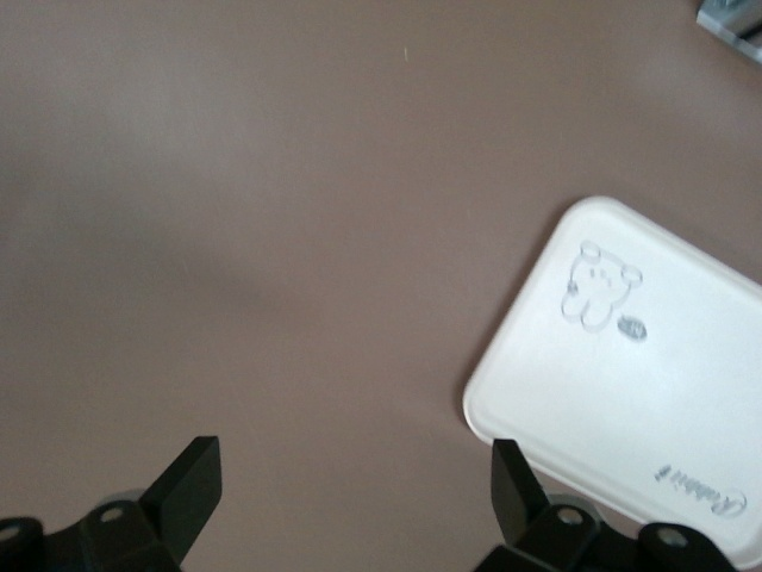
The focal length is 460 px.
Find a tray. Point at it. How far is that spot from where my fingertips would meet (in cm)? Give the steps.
Where the fingertips would meet: pixel (355, 465), depth ≈ 16.4 cm
Tray: pixel (631, 381), depth ≈ 37.3 cm
Forward = object depth - fingertip depth = 37.3 - 16.4 = 20.9 cm
Right of the fingertips ≈ 21.1 cm
Down from the fingertips ≈ 1.2 cm
Distance = √(forward² + right² + down²) = √(20.9² + 21.1² + 1.2²) = 29.7 cm
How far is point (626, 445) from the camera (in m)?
0.38
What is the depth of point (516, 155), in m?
0.37
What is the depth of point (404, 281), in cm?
37.2
